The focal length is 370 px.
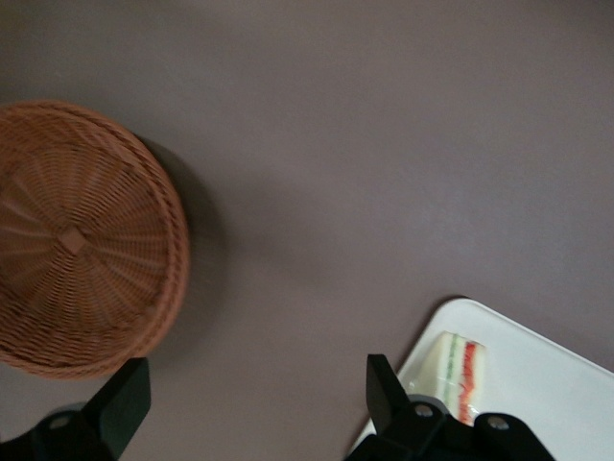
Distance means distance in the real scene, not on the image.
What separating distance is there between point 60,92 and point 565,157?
55.3cm

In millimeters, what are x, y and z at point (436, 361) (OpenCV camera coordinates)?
(140, 140, 412)

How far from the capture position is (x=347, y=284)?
1.378 feet

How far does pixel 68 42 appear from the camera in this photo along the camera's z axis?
16.06 inches

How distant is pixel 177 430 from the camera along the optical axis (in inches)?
18.08

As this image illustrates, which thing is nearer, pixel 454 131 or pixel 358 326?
pixel 454 131

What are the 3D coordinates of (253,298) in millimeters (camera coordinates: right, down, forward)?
(-64, 72, 430)

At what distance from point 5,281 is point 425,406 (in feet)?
1.677

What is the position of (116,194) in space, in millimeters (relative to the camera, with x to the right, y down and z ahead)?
(-215, -46, 413)

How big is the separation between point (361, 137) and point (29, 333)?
43.7cm

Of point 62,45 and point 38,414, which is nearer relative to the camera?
point 62,45

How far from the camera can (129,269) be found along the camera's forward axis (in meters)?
0.423

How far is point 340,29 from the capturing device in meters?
0.386

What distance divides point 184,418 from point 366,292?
0.274 m

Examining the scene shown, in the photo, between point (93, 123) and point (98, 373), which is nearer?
point (93, 123)

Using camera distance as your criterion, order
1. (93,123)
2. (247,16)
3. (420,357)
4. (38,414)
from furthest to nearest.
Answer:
(38,414), (420,357), (247,16), (93,123)

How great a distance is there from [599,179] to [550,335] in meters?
0.175

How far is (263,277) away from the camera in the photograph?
1.396 feet

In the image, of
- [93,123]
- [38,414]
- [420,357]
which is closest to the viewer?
[93,123]

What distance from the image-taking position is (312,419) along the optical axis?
1.459ft

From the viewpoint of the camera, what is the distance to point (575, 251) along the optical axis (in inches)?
15.59

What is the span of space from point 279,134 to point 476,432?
1.157 feet

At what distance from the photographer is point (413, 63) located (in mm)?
385
